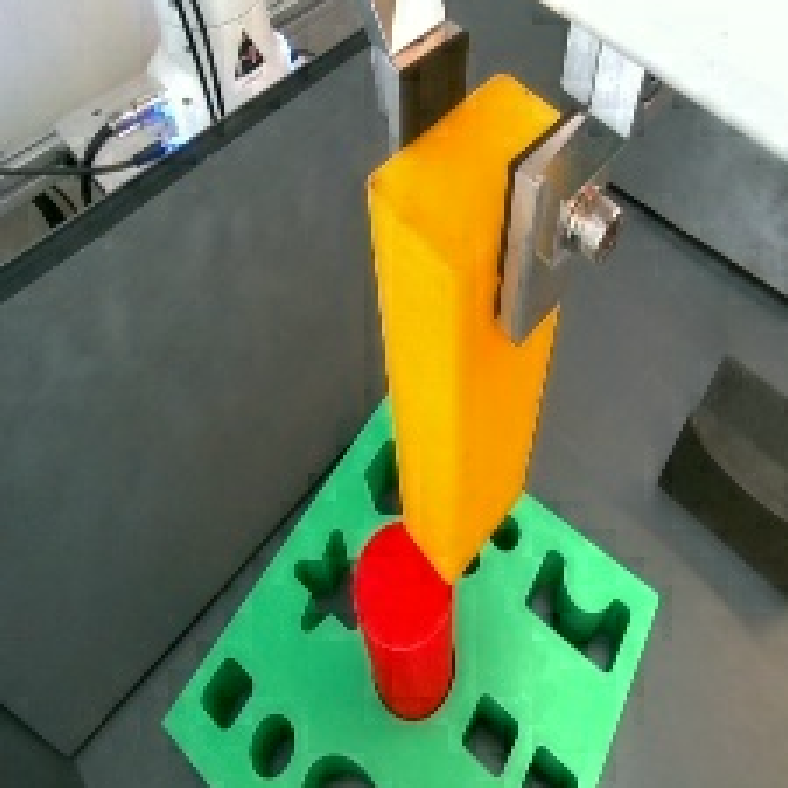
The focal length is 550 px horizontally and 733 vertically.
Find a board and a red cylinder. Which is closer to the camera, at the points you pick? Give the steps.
Board: pixel (562, 702), depth ≈ 33.6 cm
Red cylinder: pixel (408, 618), depth ≈ 26.0 cm
Depths: 26.0 < 33.6
Closer to the camera: red cylinder
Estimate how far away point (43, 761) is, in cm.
34.8
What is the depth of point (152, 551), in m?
0.391
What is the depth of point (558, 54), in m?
0.609
